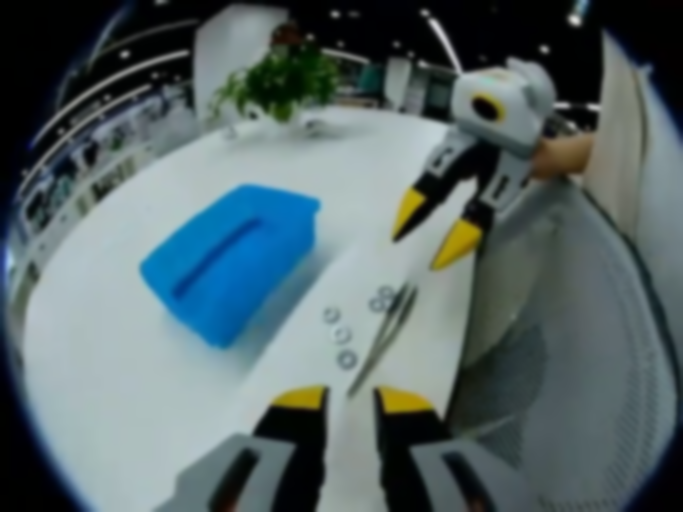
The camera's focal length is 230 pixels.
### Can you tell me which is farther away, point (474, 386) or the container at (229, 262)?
It's the container at (229, 262).

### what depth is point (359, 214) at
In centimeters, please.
I'd estimate 29.6 centimetres.

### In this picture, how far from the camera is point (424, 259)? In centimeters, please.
24.7 centimetres, roughly.

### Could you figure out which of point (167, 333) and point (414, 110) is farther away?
That would be point (414, 110).

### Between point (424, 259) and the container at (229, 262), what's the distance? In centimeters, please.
Around 21.7 centimetres, point to point.

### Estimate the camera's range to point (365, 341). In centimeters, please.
Somewhere near 17.7 centimetres.

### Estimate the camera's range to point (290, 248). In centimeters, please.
Close to 20.3 centimetres.

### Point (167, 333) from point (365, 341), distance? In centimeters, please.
I get 19.3 centimetres.

